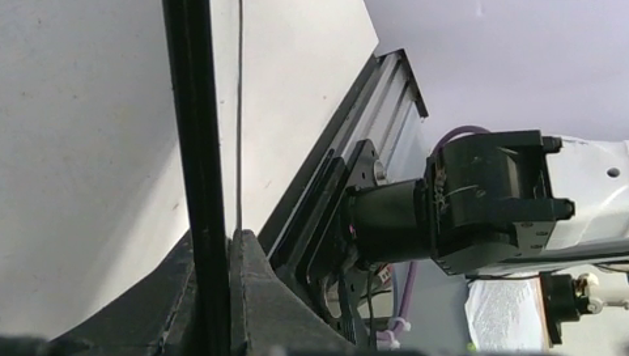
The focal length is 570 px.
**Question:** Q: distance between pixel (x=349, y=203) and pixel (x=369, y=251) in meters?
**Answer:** 0.040 m.

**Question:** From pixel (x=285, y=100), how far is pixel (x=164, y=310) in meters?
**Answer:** 0.341 m.

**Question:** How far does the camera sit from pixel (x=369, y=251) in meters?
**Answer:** 0.443 m.

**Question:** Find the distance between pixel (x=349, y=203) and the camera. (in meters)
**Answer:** 0.449 m.

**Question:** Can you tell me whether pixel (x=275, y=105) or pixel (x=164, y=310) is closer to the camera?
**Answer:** Pixel (x=164, y=310).

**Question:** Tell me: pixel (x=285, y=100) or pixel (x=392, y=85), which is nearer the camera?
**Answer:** Pixel (x=285, y=100).

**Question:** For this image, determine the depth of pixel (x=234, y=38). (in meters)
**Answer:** 0.370 m.

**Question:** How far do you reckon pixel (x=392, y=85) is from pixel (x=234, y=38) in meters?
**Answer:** 0.324 m.

